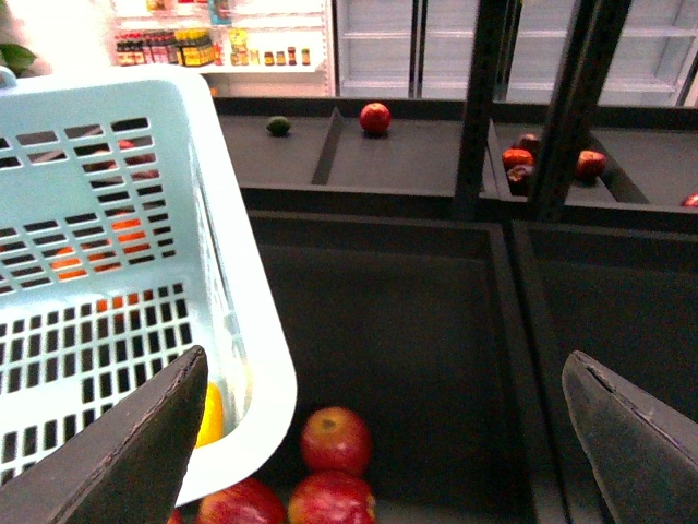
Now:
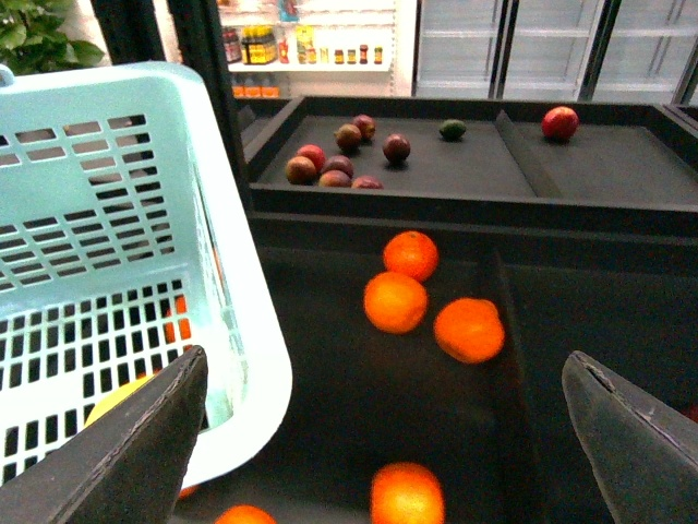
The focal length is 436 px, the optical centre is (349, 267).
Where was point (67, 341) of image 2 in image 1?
[66, 345]
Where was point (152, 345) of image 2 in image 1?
[152, 350]
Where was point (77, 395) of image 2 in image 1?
[77, 400]
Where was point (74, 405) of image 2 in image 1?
[74, 410]
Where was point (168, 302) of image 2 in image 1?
[169, 306]
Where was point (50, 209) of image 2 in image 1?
[51, 212]
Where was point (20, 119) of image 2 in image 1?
[21, 121]
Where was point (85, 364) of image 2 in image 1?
[85, 368]
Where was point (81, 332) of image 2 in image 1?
[81, 336]
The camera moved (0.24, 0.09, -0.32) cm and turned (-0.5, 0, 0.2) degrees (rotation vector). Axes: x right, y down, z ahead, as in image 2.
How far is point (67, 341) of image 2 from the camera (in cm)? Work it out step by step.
Match in image 1: (66, 345)
Lens distortion: small
With the camera's turn undone = (66, 345) rotated by (0.5, 0, -0.2) degrees = (67, 342)
Disparity in y = 342 - 341 = 1 px, too small to triangulate
Estimated depth ≈ 38.1 cm
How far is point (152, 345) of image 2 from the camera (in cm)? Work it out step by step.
Match in image 1: (152, 350)
Lens distortion: small
With the camera's turn undone = (152, 350) rotated by (0.5, 0, -0.2) degrees = (153, 347)
Disparity in y = 347 - 345 = 2 px, too small to triangulate
Estimated depth ≈ 38.6 cm
